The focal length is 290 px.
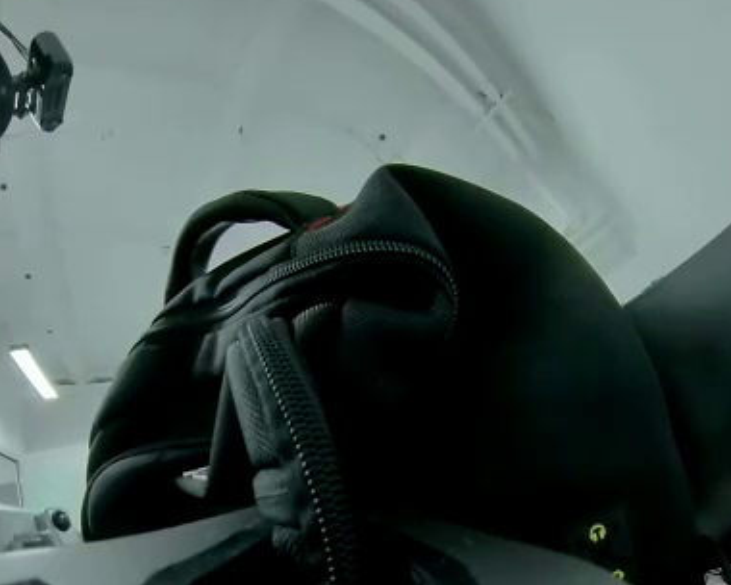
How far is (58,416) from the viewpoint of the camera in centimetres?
225.9

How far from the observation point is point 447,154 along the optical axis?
2.843 metres

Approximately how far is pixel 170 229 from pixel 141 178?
0.562 meters

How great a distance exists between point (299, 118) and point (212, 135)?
63.8 centimetres

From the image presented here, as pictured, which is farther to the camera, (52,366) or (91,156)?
(52,366)

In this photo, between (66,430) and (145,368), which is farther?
(66,430)

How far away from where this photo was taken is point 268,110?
193.2 centimetres

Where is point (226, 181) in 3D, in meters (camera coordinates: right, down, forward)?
(-1.087, -0.941, 2.210)

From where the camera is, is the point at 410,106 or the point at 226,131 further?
the point at 410,106

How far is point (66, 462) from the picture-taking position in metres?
1.939

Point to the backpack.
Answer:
(474,380)

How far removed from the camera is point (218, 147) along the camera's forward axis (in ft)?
6.424

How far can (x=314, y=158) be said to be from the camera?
8.031ft

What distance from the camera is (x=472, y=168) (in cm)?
298.8

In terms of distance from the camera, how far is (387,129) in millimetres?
2491

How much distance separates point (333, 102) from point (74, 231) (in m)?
2.275

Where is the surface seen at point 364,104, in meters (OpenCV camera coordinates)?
(0.026, -1.489, 2.230)

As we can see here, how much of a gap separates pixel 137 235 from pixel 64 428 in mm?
2787
